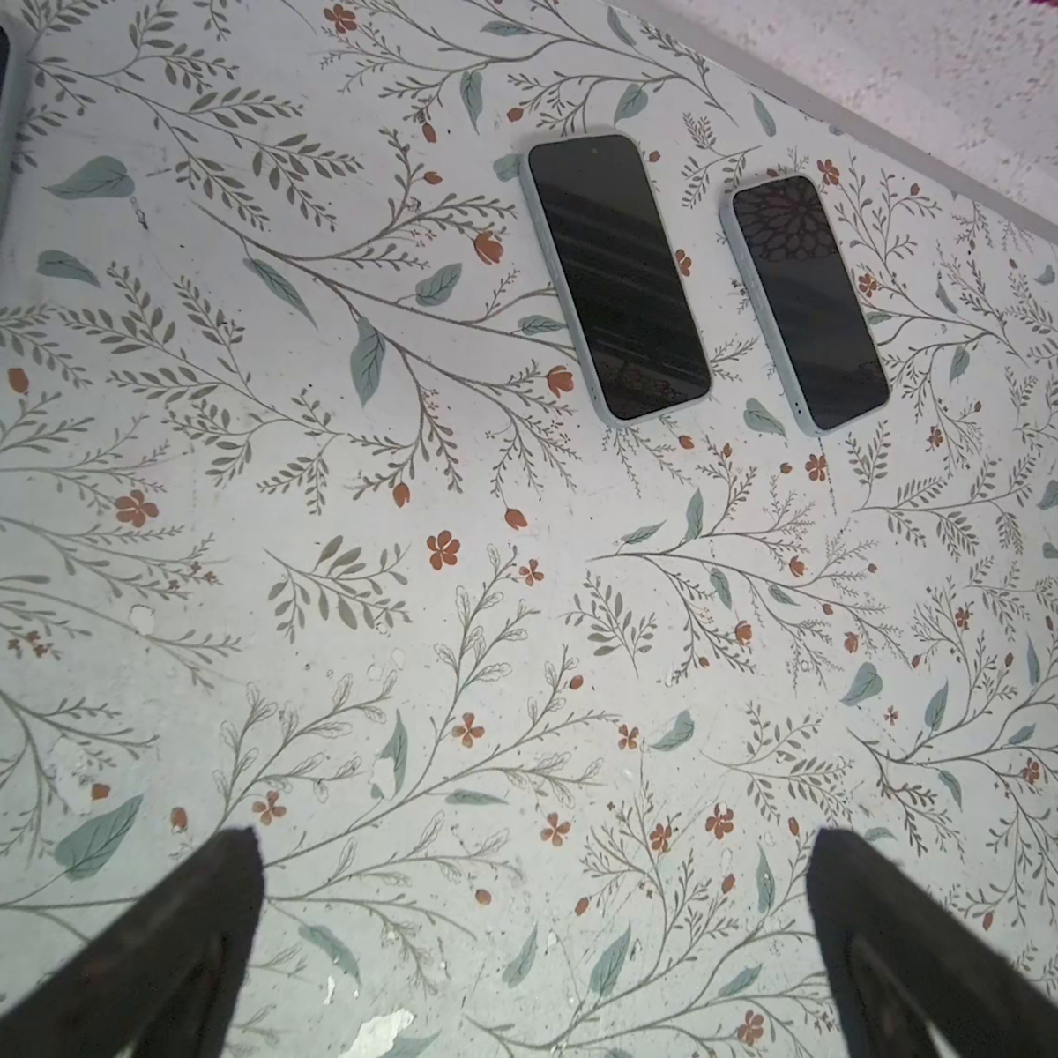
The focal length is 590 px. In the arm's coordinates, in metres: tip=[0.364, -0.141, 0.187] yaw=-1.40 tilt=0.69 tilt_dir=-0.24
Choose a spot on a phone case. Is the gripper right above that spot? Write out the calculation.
Phone case: pixel (529, 185)
Going straight down, the gripper lands at: (400, 710)
Offset right in the picture ≈ 0.059 m
Offset up in the picture ≈ 0.254 m
Picture right, in the arm's axes = (cos(yaw), sin(yaw)) = (cos(-1.40), sin(-1.40)) = (0.170, -0.985)
Picture up, in the arm's axes = (-sin(yaw), cos(yaw)) = (0.985, 0.170)
Move = offset right * picture right + offset up * picture up = 0.059 * (0.170, -0.985) + 0.254 * (0.985, 0.170) = (0.260, -0.015) m
Target = tip + move = (0.364, -0.141) + (0.260, -0.015) = (0.624, -0.156) m
Distance to move = sqrt(0.260^2 + (-0.015)^2) = 0.260 m
Lined up (within 0.02 m)? 0.260 >= 0.02, so no
